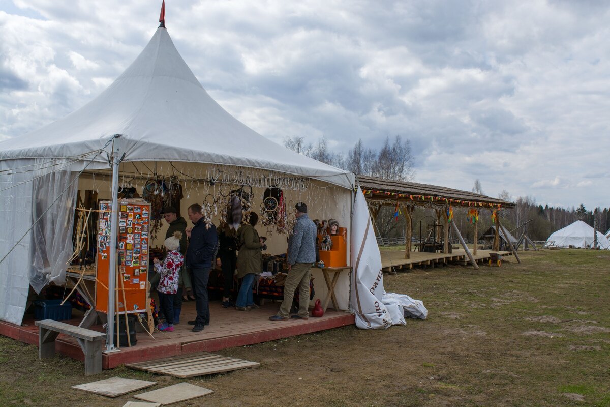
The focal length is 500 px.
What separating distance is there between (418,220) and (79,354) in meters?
30.9

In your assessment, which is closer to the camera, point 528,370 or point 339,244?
point 528,370

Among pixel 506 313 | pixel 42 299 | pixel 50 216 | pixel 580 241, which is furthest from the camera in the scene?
pixel 580 241

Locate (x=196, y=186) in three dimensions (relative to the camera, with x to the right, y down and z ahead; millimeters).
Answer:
(-2054, -313, 9492)

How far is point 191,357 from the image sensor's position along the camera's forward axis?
203 inches

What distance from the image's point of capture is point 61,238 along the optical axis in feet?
17.7

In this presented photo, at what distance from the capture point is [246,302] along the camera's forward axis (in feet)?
24.4

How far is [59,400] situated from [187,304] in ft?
13.0

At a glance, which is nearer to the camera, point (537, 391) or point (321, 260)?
point (537, 391)

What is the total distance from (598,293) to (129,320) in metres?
10.8

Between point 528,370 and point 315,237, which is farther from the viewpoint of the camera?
point 315,237

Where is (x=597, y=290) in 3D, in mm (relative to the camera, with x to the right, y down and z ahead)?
(7127, 2124, 12219)

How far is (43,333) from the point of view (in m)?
5.04

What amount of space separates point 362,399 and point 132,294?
2514 millimetres

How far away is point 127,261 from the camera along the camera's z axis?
16.6 feet

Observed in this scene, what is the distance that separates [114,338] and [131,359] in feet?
1.01

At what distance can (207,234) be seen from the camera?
19.1 ft

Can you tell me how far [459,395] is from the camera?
4.45 meters

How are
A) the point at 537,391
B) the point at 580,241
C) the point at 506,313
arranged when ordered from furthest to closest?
1. the point at 580,241
2. the point at 506,313
3. the point at 537,391

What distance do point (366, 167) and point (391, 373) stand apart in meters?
33.1

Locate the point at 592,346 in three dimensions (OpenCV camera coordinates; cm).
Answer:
(369, 183, 643)

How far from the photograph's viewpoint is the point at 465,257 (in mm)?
17984

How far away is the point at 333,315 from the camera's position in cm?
716
